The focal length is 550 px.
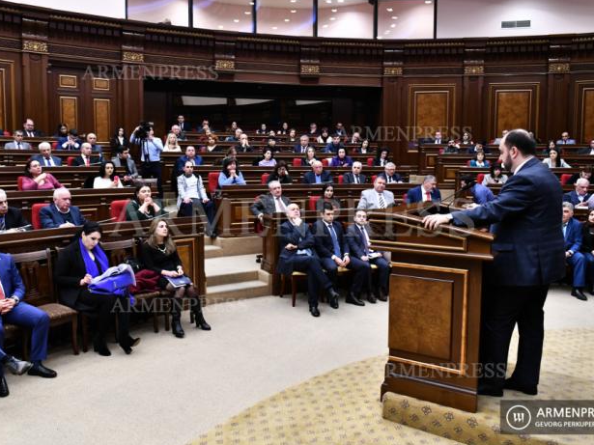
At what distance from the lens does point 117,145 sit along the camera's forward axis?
1000 cm

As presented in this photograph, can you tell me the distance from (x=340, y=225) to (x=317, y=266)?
76 centimetres

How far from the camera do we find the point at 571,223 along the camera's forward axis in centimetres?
654

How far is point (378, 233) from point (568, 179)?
732 cm

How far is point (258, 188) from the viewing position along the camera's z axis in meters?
7.56

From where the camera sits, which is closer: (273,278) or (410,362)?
(410,362)

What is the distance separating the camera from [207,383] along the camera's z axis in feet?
12.2

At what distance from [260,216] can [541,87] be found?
32.8ft

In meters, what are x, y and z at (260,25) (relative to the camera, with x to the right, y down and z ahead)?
(-0.94, -5.02, 13.94)

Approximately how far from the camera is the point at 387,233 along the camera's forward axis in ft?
9.75

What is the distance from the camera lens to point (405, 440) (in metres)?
2.69

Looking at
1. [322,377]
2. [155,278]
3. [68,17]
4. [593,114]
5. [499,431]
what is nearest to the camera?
[499,431]

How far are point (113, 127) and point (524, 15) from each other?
10583 mm

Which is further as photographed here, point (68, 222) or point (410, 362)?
point (68, 222)

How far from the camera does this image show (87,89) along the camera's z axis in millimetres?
11686

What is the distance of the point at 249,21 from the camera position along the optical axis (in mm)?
13826

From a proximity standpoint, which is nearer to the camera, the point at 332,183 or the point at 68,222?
the point at 68,222

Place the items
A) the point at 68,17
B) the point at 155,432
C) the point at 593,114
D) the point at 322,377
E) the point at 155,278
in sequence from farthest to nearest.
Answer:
the point at 593,114
the point at 68,17
the point at 155,278
the point at 322,377
the point at 155,432

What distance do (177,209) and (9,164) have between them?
102 inches

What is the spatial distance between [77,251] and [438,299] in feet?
9.87

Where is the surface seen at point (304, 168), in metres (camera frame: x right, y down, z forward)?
(0.13, -0.90, 9.11)

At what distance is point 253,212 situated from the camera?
6785mm

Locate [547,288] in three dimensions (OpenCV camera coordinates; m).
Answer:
(1.26, 0.33, 2.78)
